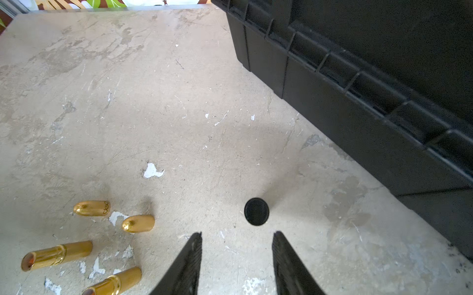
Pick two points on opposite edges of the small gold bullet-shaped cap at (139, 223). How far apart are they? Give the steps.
Physical size ≈ 3.7 cm
Edge pixels: (121, 225), (154, 222)
Apparent size = √((154 − 121)² + (225 − 222)²) = 33 px
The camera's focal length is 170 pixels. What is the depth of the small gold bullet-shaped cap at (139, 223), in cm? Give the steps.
Distance = focal length × physical size / apparent size = 170 × 3.7 / 33 = 19.1 cm
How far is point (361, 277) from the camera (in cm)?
16.8
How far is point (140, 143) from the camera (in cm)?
26.0
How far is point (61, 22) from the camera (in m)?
0.410
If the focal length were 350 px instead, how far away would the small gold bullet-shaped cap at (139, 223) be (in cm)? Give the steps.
Distance = focal length × physical size / apparent size = 350 × 3.7 / 33 = 39.2 cm
